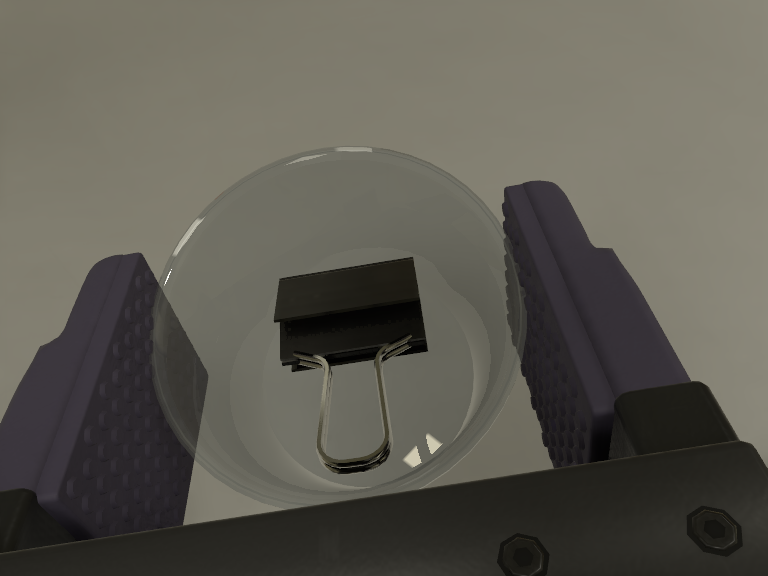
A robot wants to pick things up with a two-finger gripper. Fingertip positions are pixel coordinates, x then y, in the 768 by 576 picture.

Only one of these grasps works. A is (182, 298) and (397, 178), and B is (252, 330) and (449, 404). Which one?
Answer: B

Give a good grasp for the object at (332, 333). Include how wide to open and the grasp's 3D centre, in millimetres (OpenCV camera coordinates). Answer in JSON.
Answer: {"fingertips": [[252, 391], [476, 370]], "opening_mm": 54, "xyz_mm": [-5, 22, 149]}

